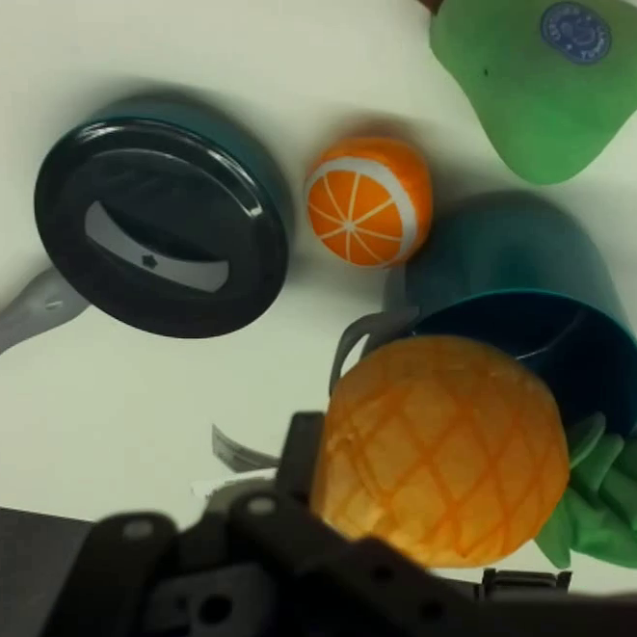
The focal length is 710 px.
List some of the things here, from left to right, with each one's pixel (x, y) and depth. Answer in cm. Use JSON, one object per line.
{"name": "toy orange slice", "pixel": [370, 203], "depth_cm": 28.8}
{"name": "toy pineapple", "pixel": [447, 451], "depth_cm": 22.9}

